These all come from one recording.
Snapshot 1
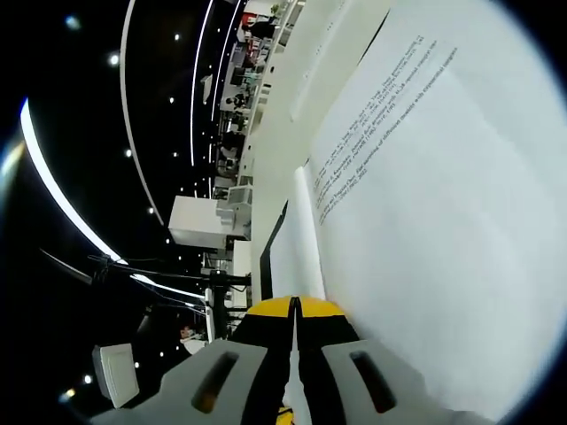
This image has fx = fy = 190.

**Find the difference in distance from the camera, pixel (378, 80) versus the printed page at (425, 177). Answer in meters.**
It's 0.022 m farther away.

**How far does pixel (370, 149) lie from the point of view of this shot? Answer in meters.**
Somewhere near 0.087 m.

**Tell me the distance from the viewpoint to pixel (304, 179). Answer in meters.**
That's 0.170 m.

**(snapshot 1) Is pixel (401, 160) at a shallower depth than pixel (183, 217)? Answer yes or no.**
Yes.

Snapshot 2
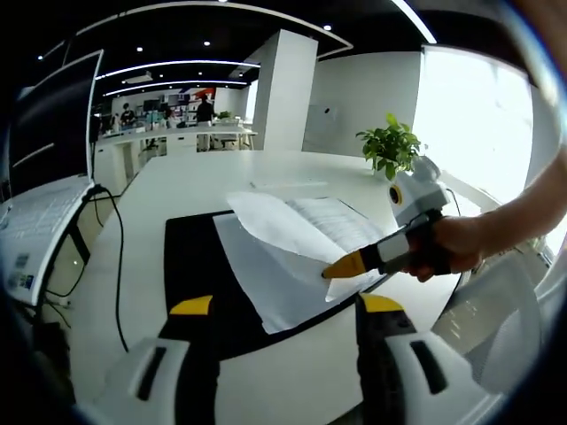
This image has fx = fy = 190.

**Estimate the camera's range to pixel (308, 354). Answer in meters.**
That's 0.169 m.

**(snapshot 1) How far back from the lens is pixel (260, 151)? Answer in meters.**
I'd estimate 0.712 m.

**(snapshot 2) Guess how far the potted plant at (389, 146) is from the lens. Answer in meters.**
I'd say 0.791 m.

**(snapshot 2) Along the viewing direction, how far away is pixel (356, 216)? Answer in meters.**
Close to 0.473 m.

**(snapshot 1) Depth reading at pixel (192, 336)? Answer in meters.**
Its depth is about 1.690 m.

